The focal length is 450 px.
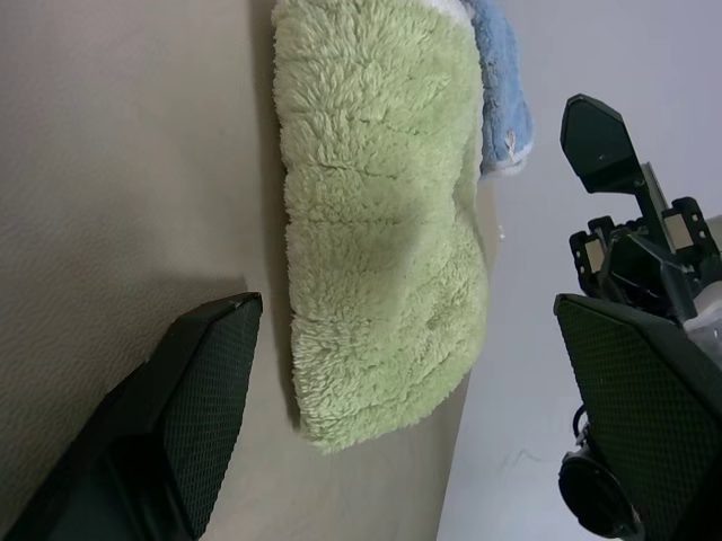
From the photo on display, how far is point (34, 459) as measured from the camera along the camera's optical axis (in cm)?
6.6

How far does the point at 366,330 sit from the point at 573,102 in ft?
0.511

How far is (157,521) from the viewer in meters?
0.061

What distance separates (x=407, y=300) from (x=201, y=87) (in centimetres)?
7.4

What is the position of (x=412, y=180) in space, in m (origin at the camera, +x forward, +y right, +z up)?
(0.112, 0.012, 0.023)

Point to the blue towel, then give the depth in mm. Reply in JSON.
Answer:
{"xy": [496, 78], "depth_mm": 313}

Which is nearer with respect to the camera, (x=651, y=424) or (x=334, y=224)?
(x=651, y=424)

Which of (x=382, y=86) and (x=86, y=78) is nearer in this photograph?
(x=86, y=78)

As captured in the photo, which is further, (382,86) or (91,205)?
(382,86)

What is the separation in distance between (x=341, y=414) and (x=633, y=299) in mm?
161

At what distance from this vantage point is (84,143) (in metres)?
0.072

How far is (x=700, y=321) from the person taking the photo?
20.7 centimetres

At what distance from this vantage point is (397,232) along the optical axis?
0.368ft

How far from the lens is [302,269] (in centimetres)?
10.6

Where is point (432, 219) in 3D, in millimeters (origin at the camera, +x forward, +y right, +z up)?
(123, 19, 15)

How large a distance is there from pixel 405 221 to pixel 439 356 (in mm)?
56

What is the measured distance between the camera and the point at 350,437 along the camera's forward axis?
0.121 meters

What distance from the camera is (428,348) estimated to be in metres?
0.141
